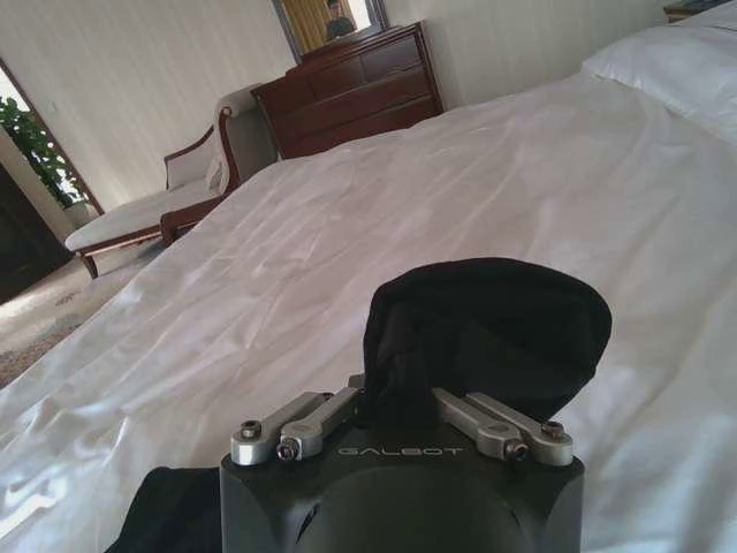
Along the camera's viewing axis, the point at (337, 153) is 139 centimeters out.
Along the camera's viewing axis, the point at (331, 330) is 56 centimeters out.
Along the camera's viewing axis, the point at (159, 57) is 340 centimeters out.
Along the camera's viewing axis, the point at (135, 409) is 56 centimeters out.
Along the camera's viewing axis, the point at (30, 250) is 427 centimeters out.
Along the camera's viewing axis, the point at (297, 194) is 116 centimeters out.
